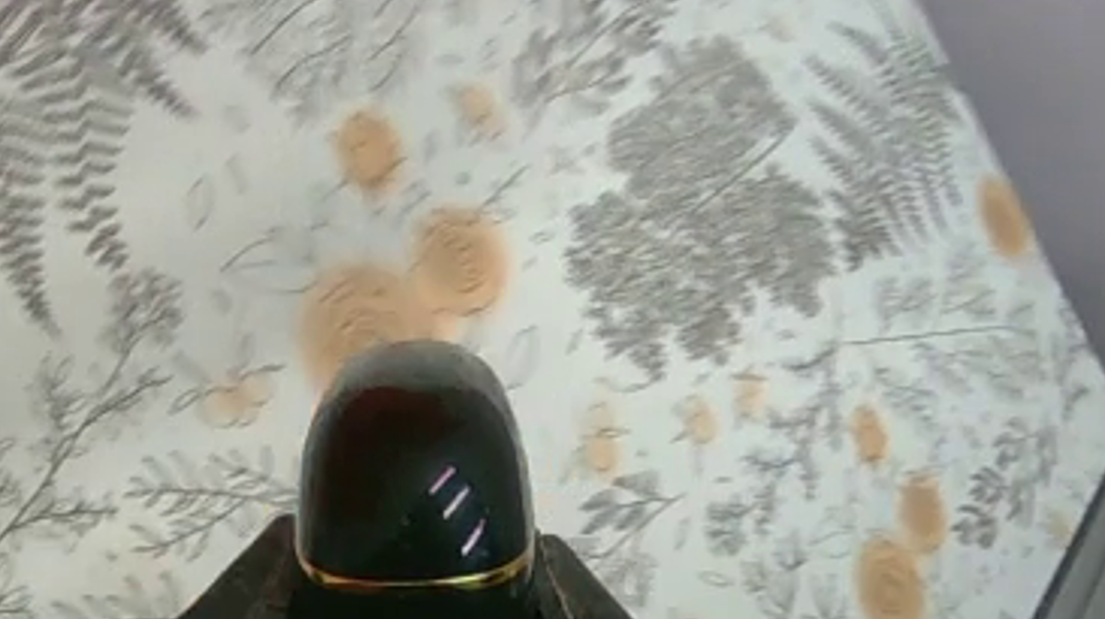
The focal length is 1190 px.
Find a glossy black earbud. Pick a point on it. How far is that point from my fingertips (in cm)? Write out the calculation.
Where the fingertips would meet: pixel (421, 556), depth ≈ 14.9 cm
Glossy black earbud: pixel (412, 614), depth ≈ 10.4 cm
Forward = object depth - fingertip depth = 10.4 - 14.9 = -4.5 cm
Right of the fingertips ≈ 0.0 cm
Down from the fingertips ≈ 0.0 cm
Straight-line distance = √(forward² + right² + down²) = √((-4.5)² + 0.0² + 0.0²) = 4.5 cm
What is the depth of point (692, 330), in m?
0.379
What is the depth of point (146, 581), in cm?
24.9
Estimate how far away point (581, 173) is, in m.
0.364
